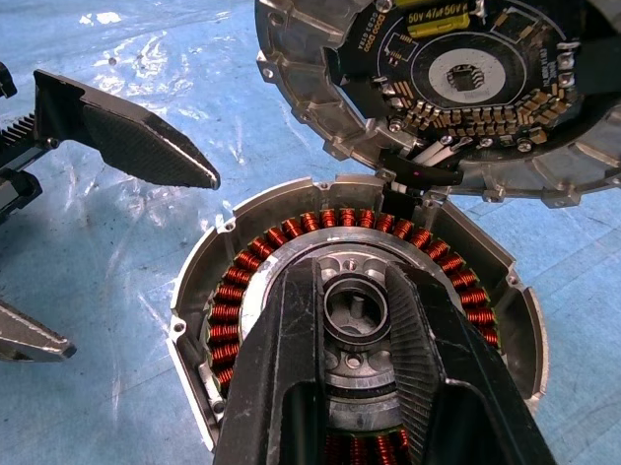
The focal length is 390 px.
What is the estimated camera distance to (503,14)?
71mm

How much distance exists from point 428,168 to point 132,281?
0.113 m

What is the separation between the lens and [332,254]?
0.114 m

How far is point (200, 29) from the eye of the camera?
0.285 metres

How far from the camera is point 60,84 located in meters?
0.134

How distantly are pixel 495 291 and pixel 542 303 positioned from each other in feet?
0.135

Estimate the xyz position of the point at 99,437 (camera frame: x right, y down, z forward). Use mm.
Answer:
(-62, 61, 112)

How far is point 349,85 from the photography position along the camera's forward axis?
0.097 m

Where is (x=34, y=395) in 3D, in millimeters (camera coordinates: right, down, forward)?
(-87, 51, 120)

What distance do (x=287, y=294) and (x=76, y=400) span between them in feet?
0.290

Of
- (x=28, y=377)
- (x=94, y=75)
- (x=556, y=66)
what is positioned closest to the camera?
(x=556, y=66)

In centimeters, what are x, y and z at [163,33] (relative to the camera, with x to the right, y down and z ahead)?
(-10.8, -14.6, 28.2)

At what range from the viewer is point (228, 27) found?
286 mm

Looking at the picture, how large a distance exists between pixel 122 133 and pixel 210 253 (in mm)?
58

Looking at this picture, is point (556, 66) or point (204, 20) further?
point (204, 20)

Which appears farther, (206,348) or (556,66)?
(206,348)

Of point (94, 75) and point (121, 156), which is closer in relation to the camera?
point (121, 156)

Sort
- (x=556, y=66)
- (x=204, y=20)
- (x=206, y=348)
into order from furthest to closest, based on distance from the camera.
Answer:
(x=204, y=20) → (x=206, y=348) → (x=556, y=66)

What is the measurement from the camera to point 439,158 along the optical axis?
0.108 meters

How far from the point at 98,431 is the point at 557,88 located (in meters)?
0.148

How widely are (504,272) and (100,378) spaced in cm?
12.8

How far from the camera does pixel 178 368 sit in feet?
0.296

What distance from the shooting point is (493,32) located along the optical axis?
0.243ft
